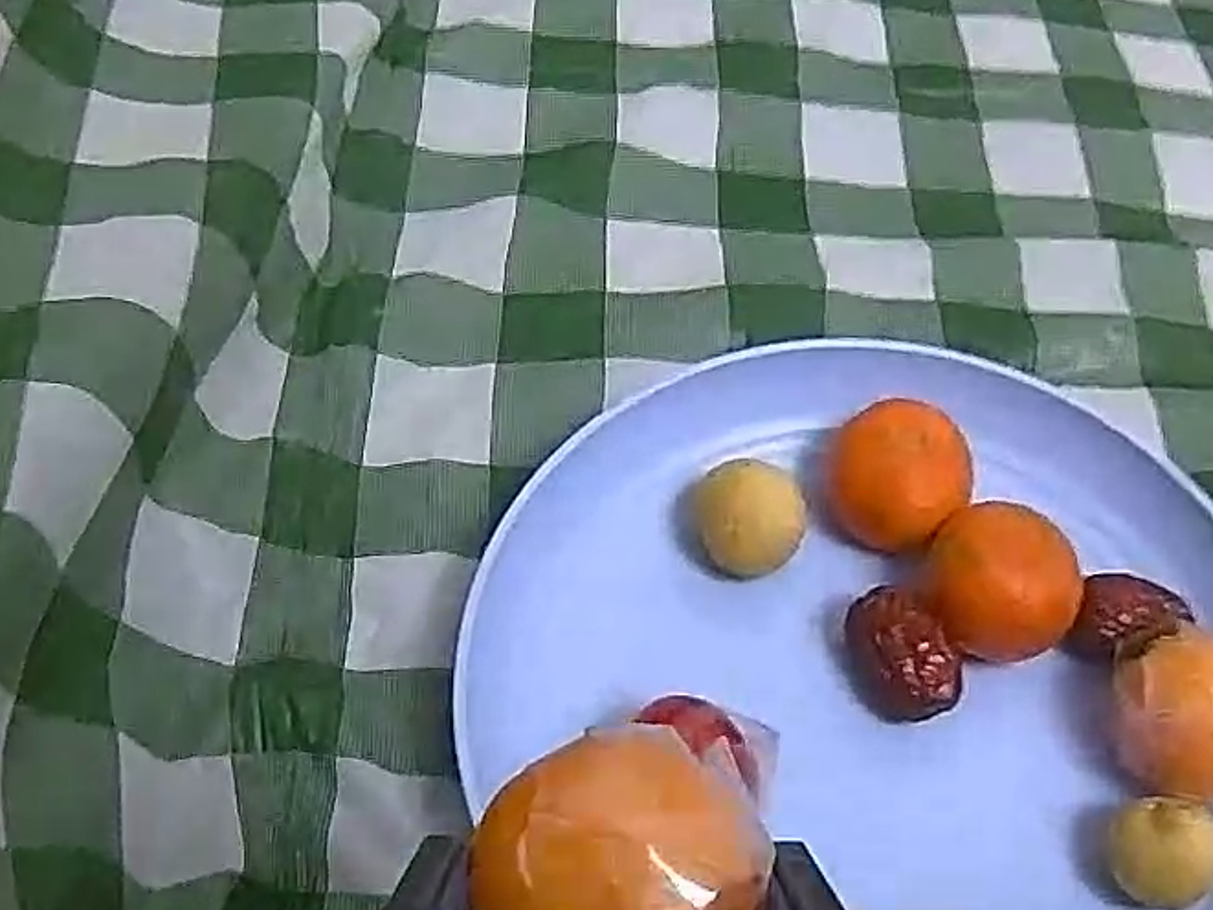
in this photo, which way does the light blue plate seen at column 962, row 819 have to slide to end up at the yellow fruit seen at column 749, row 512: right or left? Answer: Left.
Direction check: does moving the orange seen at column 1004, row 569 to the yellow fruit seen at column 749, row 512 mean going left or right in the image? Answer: Left.
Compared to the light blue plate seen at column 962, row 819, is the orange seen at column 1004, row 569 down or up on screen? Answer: Up.
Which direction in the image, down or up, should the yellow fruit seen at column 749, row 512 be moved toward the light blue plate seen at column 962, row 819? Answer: Down.
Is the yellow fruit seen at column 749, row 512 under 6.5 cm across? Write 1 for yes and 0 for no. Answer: 1
